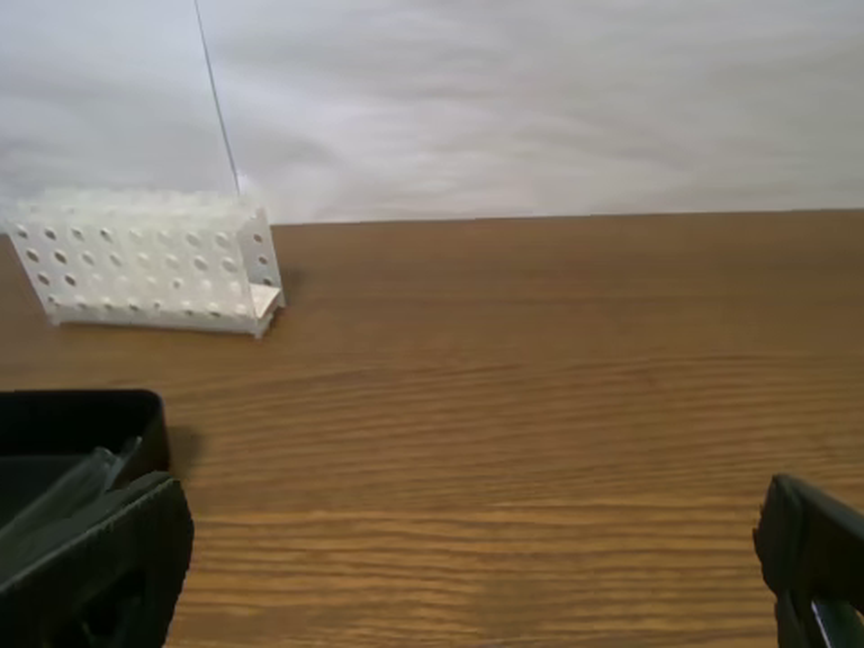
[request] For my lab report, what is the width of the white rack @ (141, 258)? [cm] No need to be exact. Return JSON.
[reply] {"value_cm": 10}
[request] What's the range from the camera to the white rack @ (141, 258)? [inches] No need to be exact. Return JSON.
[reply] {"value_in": 17}
